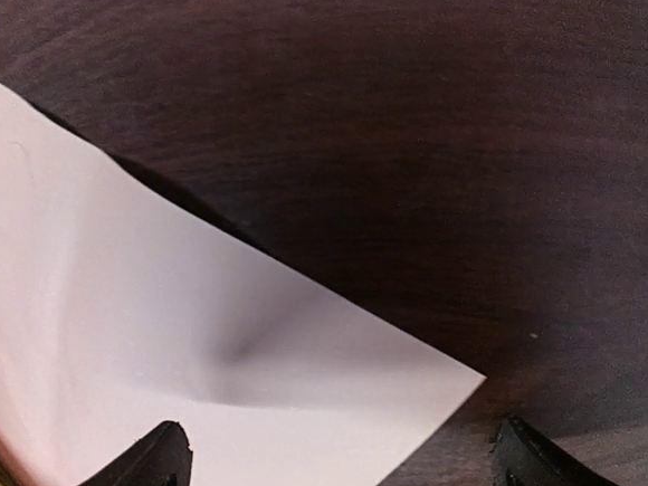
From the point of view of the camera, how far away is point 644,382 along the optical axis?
0.077m

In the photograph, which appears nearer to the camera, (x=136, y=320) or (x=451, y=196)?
(x=451, y=196)

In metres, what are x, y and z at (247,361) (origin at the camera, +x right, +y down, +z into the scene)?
(-0.020, 0.031, 0.096)

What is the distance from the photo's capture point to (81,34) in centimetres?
8.1

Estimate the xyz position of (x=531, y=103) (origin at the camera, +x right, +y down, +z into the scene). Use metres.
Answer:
(0.043, -0.029, 0.067)

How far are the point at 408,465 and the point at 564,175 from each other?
0.294 ft

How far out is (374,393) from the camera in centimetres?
9.2

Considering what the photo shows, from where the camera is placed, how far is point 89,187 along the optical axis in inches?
3.61

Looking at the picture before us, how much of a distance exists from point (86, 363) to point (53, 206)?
5.6cm

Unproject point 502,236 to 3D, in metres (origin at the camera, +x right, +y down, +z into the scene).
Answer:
(0.038, -0.001, 0.076)

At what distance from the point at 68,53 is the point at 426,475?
16.5 cm

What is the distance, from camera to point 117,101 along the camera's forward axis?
0.276 feet

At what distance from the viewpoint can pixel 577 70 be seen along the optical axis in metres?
0.063

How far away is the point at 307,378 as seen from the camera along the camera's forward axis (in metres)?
0.094

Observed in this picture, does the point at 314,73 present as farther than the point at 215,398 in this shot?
No

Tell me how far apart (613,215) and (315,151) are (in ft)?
0.229

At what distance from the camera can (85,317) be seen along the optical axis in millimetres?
105

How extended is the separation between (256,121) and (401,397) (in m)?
0.076

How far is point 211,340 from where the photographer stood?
0.318ft

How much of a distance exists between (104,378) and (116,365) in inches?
0.45
